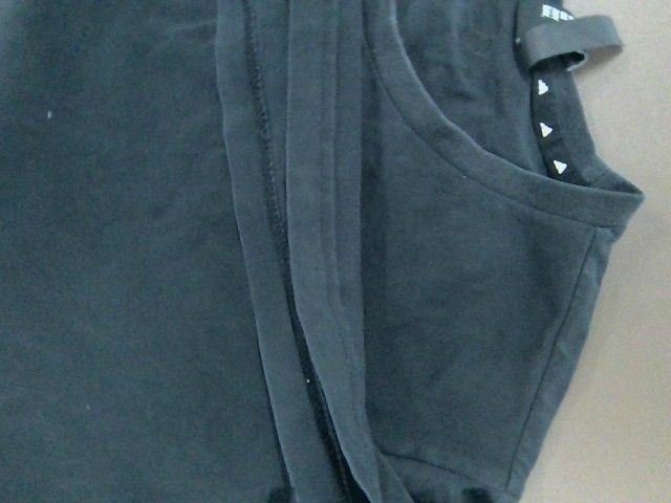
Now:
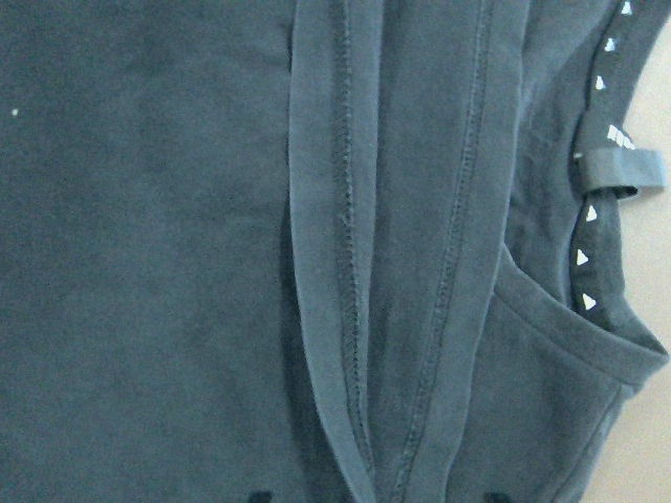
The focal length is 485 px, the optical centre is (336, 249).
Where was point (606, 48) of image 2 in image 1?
out of view
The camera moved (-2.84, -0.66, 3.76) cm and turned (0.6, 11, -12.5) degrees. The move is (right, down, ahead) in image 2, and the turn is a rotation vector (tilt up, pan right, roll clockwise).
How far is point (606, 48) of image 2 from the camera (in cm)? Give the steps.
Same point in image 1: out of view, so can't triangulate
Depth ≈ 20.9 cm
